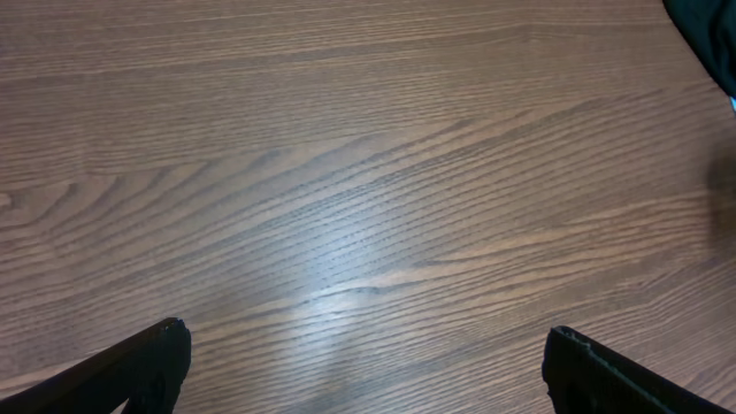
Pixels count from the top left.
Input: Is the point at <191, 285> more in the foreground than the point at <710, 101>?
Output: Yes
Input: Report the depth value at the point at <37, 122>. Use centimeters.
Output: 27.5 cm
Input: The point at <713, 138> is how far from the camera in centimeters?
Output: 43.2 cm
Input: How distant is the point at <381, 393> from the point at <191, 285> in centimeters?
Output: 15.9 cm
